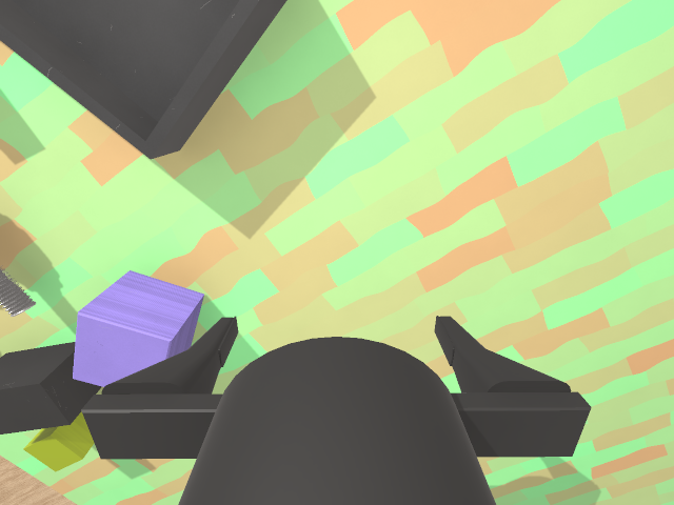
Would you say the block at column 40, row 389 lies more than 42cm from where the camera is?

No.

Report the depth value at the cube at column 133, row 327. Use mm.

Roughly 199mm.

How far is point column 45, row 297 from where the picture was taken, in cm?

Roughly 25cm.

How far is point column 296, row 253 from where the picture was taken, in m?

Roughly 0.24m.

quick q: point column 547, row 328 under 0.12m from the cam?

No.

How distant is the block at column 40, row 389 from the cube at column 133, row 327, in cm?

Roughly 10cm.

